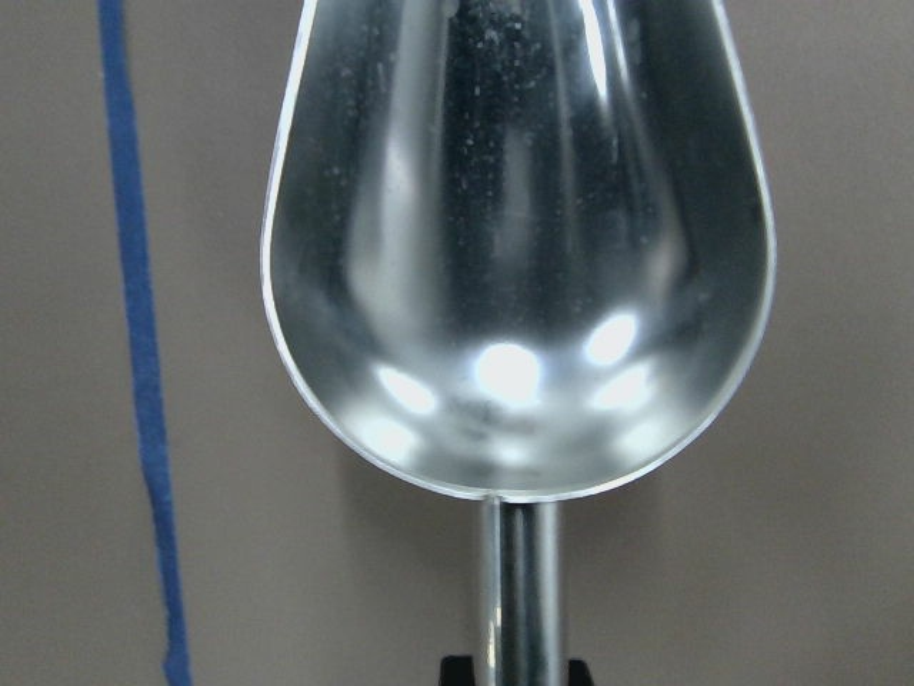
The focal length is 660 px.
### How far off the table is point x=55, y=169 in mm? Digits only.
0

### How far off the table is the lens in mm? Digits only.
210

